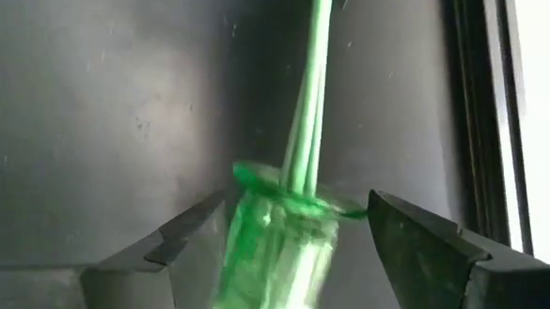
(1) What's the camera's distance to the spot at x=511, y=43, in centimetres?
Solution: About 16.7 centimetres
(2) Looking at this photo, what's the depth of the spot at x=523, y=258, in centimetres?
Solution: About 6.1 centimetres
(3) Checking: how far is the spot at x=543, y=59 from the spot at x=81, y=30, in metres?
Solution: About 0.254 metres
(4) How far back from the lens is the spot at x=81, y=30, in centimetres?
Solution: About 14.6 centimetres
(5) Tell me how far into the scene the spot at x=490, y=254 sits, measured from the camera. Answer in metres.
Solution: About 0.063 metres
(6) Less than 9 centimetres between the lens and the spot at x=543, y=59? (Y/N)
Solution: N
